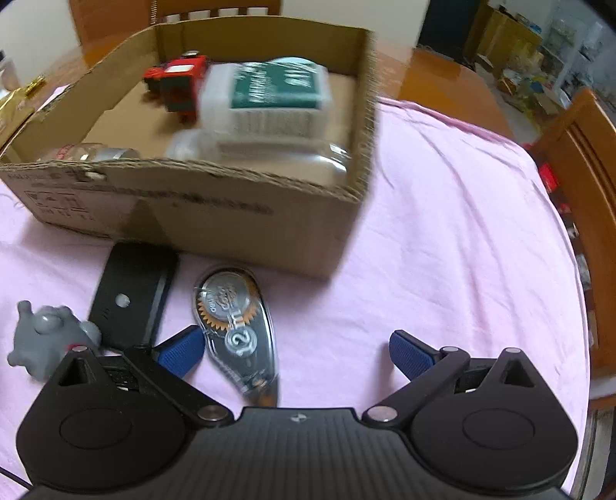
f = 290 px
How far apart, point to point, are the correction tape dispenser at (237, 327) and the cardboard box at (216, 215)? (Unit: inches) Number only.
2.4

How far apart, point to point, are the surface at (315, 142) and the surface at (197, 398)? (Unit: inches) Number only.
6.7

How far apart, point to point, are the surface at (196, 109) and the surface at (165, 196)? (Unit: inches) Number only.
4.6

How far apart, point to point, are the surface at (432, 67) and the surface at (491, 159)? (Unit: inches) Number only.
9.4

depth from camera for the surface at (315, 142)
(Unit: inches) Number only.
7.2

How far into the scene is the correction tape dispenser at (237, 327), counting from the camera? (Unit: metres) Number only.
0.148

